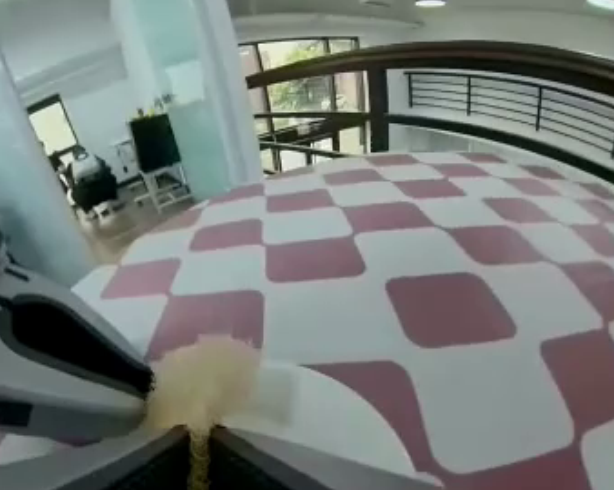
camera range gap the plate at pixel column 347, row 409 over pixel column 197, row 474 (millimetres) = 48
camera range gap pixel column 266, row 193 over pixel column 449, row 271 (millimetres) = 180
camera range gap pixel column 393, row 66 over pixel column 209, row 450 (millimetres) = 800
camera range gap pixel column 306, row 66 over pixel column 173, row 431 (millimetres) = 1057
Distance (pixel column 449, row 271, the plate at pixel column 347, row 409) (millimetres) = 155
